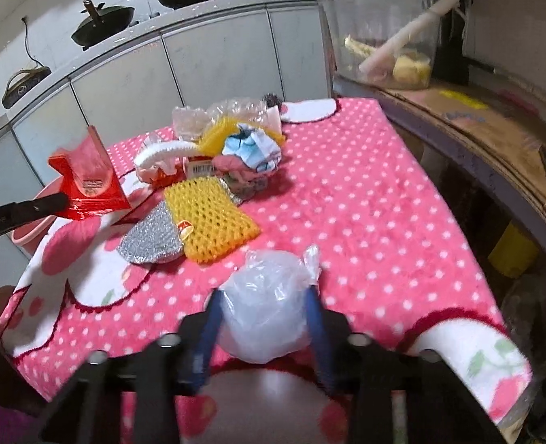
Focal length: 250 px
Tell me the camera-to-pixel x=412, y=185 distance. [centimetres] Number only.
20.9

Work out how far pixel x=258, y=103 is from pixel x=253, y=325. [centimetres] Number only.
21.2

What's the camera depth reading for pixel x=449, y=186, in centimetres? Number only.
51.3

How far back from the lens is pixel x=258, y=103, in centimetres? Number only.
23.5

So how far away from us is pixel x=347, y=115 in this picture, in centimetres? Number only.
34.0

